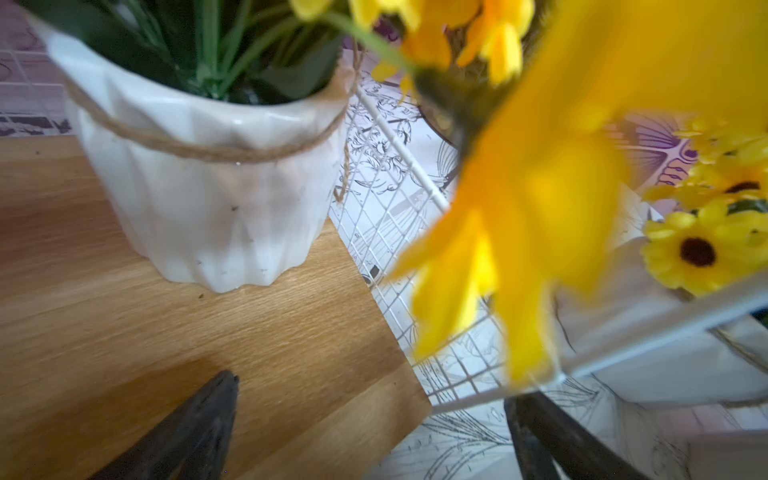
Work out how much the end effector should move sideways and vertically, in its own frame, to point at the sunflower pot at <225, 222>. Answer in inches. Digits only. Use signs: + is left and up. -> [1.9, 2.0]
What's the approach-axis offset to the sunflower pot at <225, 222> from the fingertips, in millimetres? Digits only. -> 18
